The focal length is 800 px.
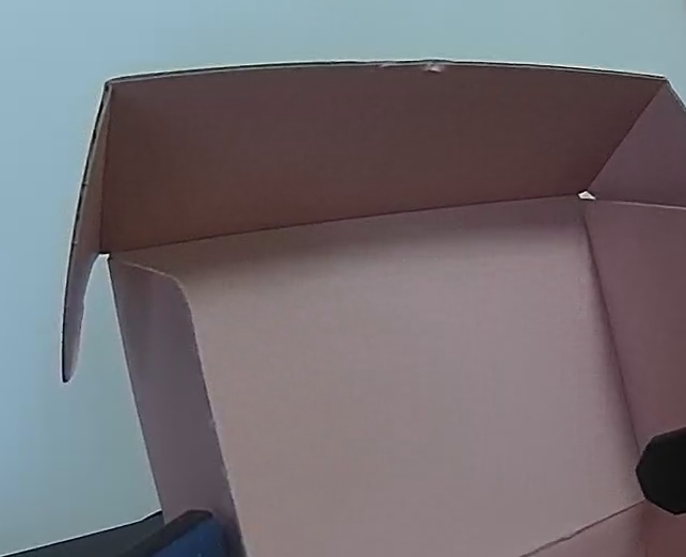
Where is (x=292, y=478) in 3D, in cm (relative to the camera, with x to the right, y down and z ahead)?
(-1.3, 5.0, 19.5)

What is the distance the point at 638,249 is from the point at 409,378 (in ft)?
0.281

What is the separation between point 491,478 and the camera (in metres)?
0.222

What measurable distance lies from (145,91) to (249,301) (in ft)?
0.214

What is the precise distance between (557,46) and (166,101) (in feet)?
1.656

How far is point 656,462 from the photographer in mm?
161

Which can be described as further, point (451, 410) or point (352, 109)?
point (451, 410)

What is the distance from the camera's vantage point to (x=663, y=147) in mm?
224

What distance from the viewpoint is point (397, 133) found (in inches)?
7.84

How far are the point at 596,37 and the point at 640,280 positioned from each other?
0.442 meters

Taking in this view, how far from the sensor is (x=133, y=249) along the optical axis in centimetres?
18.8

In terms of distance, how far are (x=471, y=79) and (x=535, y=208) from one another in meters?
0.070

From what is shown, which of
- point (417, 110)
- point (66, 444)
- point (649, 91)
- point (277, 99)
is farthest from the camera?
point (66, 444)

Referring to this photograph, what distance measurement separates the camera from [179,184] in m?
0.180

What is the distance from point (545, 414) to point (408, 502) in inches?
2.17

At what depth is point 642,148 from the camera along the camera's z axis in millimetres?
231

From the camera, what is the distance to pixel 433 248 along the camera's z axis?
23.1cm

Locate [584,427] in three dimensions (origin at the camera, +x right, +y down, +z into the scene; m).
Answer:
(0.075, 0.047, 0.240)

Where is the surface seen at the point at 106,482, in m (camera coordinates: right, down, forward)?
(-0.144, 0.118, 0.450)

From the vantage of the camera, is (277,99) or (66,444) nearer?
(277,99)

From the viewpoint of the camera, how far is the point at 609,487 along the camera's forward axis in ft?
0.782

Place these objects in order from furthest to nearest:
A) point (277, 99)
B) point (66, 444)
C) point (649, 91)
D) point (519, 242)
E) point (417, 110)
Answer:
point (66, 444) → point (519, 242) → point (649, 91) → point (417, 110) → point (277, 99)
